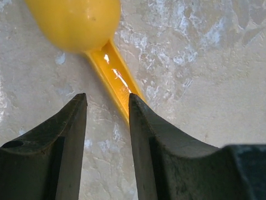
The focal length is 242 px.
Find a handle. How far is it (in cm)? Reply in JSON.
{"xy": [113, 71], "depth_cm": 18.6}
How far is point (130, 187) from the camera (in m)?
0.22
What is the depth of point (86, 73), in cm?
19.5
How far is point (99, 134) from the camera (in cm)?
20.8
